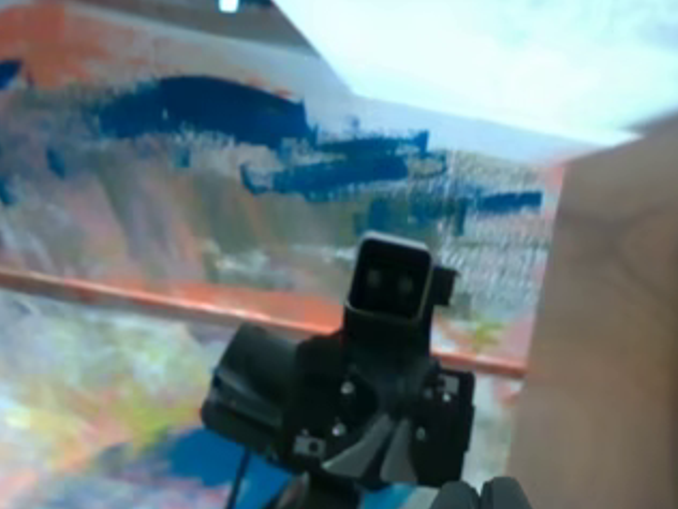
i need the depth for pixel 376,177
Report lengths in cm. 125.6 centimeters
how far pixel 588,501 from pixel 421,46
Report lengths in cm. 46.4 centimeters
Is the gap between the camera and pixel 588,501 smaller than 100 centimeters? Yes
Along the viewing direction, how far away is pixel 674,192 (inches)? 20.0 inches
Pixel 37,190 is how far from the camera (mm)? 1341 millimeters
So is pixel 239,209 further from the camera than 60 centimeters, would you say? Yes
